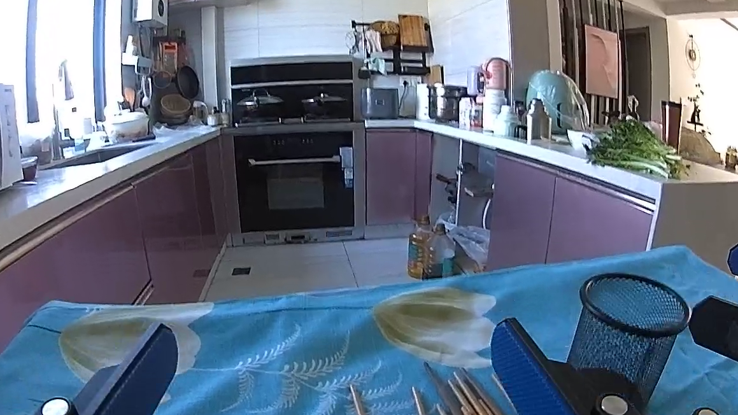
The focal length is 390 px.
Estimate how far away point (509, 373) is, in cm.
9.2
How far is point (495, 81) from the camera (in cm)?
176.7
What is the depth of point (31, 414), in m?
0.196
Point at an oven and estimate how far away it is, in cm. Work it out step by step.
Pixel: (298, 174)
Edge pixels: (236, 183), (363, 183)
Apparent size = 363 - 236 = 127 px
True size ~ 81.1 cm
Depth = focal length * true size / apparent size = 390 * 81.1 / 127 = 249.0 cm
